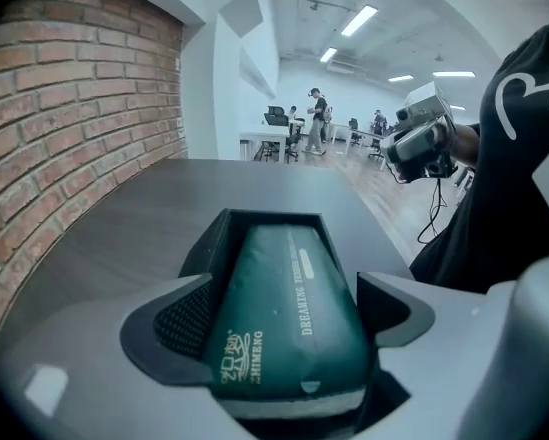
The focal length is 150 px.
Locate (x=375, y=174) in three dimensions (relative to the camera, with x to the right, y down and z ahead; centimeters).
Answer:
(223.5, -98.4, 283.3)

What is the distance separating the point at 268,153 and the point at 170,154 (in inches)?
96.59

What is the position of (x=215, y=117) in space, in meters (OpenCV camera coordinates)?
(-0.318, -0.531, 0.665)

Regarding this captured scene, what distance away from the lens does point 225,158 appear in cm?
90.4

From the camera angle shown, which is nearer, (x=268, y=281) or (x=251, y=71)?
(x=268, y=281)

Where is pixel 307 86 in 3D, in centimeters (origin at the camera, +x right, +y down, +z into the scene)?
(103.2, -436.1, 378.2)

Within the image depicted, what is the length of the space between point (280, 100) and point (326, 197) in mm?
5412

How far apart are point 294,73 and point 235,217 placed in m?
5.801

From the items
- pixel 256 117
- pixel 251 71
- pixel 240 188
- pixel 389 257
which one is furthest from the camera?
pixel 256 117

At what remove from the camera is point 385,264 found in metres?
0.234

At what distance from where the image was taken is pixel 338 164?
3017 mm

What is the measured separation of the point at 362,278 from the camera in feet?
0.277

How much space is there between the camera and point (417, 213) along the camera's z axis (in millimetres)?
1759

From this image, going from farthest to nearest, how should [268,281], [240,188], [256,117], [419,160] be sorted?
[256,117], [240,188], [419,160], [268,281]

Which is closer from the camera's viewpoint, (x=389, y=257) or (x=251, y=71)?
(x=389, y=257)

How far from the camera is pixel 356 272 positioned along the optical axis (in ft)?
0.731

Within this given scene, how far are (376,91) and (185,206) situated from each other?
21.753ft

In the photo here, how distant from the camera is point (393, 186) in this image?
242.7 centimetres

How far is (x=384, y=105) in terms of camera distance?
3.718m

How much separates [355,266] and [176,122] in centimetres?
94.9

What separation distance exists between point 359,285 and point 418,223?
2.412 meters

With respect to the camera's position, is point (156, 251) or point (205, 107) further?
point (205, 107)

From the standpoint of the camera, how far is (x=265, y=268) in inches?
4.70
